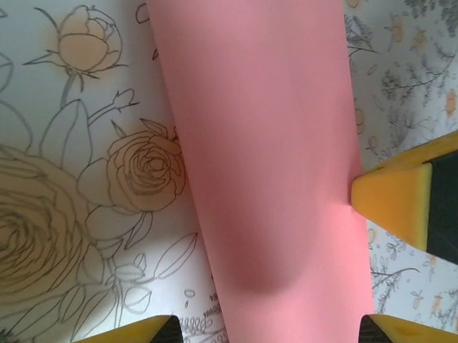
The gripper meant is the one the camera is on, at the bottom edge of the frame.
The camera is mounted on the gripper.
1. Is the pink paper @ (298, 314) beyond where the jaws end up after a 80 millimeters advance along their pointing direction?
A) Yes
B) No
B
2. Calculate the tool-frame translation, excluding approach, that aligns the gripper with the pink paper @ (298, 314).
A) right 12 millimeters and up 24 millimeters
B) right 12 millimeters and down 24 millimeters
B
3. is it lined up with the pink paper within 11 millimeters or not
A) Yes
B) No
B
